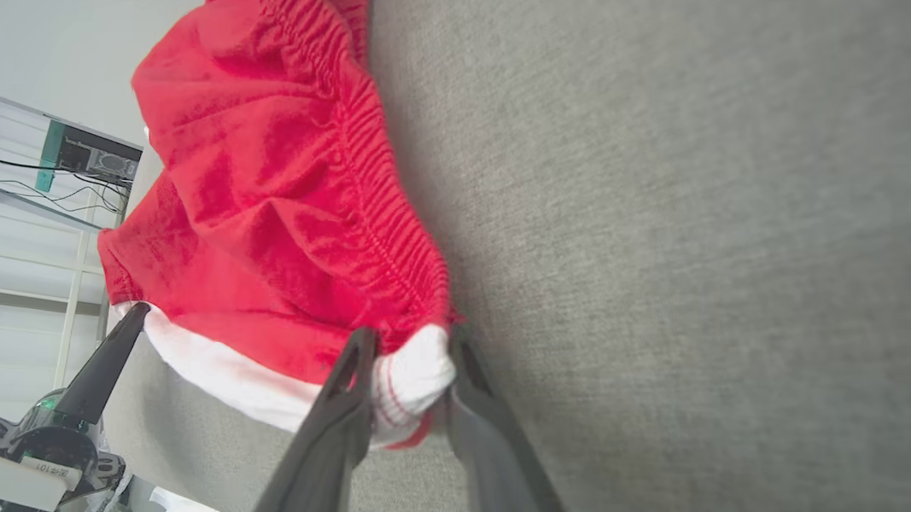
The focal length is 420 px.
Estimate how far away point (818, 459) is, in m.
0.053
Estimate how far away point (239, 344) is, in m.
0.154
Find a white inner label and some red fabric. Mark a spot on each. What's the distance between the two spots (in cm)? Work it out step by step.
White inner label: pixel (67, 473), depth: about 22.0 cm
Red fabric: pixel (271, 244), depth: about 12.2 cm
Offset across the image: about 18.5 cm
Depth offset = 22.0 - 12.2 = 9.8 cm
Total distance = sqrt(offset across the image^2 + depth offset^2) = sqrt(18.5^2 + 9.8^2) = 20.9 cm
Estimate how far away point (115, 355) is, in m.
0.253
